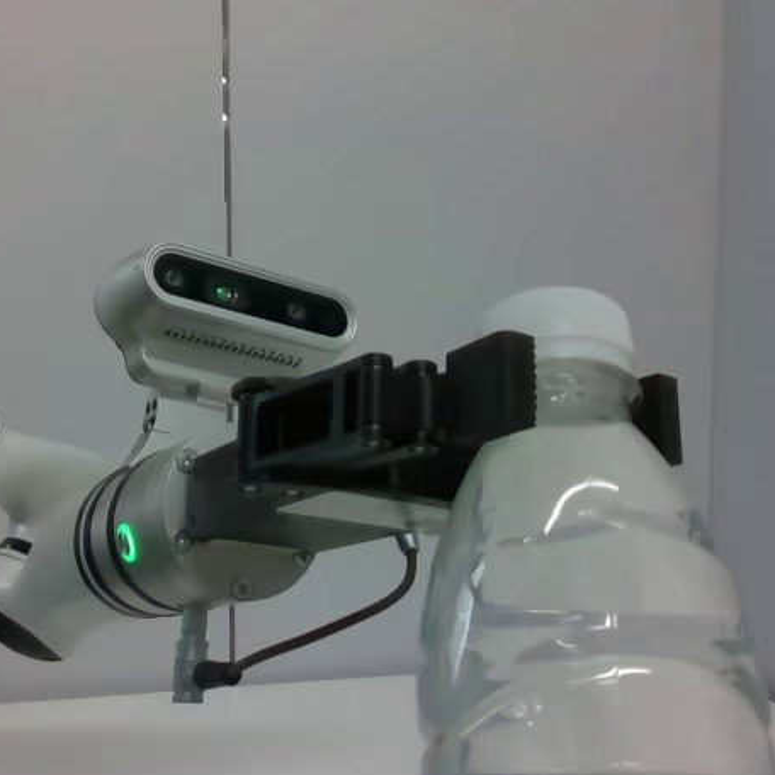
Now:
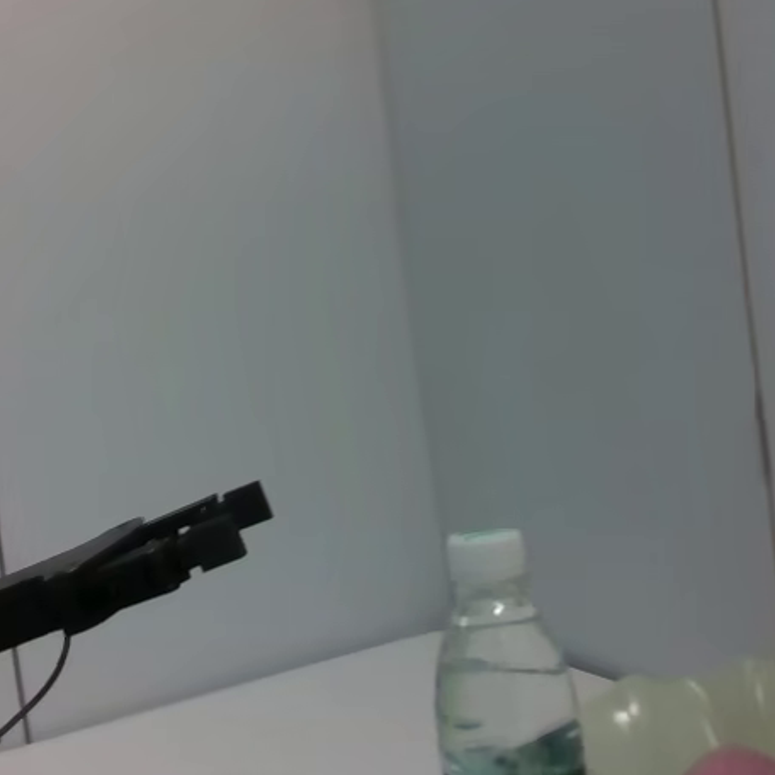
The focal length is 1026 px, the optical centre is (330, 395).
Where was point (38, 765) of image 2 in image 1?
[240, 713]
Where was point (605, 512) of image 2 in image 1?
out of view
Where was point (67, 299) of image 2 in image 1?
[336, 234]
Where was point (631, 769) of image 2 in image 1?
out of view
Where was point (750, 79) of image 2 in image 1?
out of view
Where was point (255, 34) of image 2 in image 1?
out of view
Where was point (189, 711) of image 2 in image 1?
[400, 689]
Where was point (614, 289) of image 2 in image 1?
out of view
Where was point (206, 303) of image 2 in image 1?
[483, 255]
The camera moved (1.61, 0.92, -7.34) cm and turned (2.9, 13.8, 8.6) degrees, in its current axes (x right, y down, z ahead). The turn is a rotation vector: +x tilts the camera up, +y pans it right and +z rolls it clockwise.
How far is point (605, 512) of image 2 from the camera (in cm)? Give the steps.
Match in image 1: out of view, so can't triangulate
Estimated depth: about 75.0 cm
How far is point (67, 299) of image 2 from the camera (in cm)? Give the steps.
Match in image 1: (336, 234)
Lens distortion: small
Without the rotation = (336, 234) rotated by (-2.9, -13.8, -8.6) degrees = (65, 303)
Shift in y = 303 - 299 = 4 px, too small to triangulate
Estimated depth: about 82.2 cm
